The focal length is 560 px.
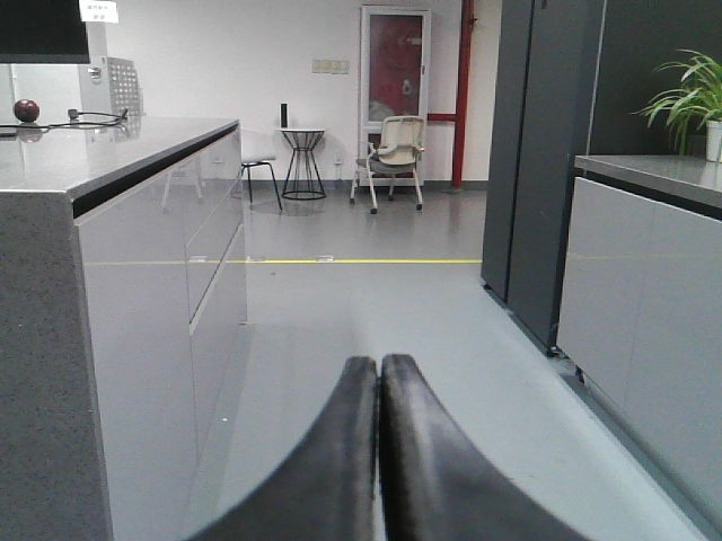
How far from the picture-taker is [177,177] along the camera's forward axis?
3.888 ft

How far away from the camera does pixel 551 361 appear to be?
2.234 metres

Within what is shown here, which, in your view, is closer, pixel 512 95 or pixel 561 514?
pixel 561 514

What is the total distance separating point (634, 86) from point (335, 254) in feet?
6.858

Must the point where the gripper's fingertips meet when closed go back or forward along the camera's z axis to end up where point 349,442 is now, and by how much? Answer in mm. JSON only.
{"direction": "back", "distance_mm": 39}

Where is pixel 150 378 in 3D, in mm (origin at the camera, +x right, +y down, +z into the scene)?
(-341, 229, 972)

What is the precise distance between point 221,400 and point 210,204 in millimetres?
728

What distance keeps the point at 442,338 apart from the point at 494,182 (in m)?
0.914

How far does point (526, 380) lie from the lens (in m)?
2.079

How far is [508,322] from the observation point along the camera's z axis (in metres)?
2.610

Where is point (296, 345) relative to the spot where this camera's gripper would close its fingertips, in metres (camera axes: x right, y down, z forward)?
(-0.215, 0.387, 2.211)

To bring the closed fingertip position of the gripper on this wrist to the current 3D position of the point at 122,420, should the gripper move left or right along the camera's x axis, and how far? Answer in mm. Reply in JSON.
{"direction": "left", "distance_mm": 335}

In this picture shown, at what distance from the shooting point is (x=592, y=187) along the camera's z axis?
1875 millimetres

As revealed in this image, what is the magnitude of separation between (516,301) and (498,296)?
12.91 inches

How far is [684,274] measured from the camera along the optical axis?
1.440 metres

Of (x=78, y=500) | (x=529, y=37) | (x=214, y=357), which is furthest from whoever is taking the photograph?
(x=529, y=37)

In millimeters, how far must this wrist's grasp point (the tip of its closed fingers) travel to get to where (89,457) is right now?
763

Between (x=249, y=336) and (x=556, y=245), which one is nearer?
(x=556, y=245)

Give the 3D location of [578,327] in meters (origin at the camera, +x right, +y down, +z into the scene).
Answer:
(0.824, 0.291, 2.000)

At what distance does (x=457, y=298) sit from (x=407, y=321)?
43.6 cm

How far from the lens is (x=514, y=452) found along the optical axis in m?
1.664

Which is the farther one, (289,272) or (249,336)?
(289,272)

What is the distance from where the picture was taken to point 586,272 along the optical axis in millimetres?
1934

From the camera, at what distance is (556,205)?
2.175m

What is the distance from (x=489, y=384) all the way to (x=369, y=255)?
173.1 centimetres

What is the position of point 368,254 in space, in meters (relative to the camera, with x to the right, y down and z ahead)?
(0.138, 0.053, 3.677)

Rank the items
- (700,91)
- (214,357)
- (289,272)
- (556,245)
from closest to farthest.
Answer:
1. (214,357)
2. (700,91)
3. (556,245)
4. (289,272)
